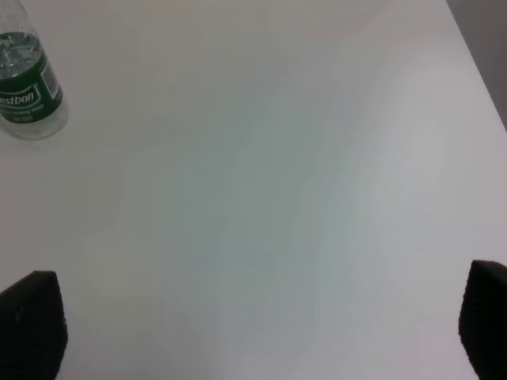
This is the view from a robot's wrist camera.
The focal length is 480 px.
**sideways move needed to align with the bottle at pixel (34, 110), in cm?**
left: 16.7

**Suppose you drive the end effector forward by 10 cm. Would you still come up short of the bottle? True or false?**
true

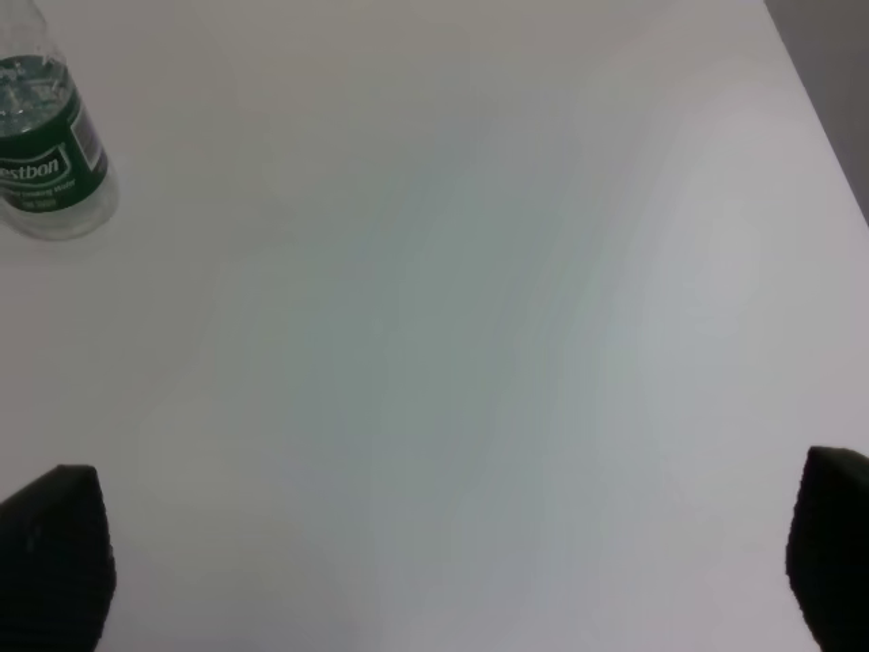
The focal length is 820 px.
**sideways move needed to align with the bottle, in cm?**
left: 16.6

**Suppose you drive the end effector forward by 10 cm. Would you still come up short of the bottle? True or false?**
true

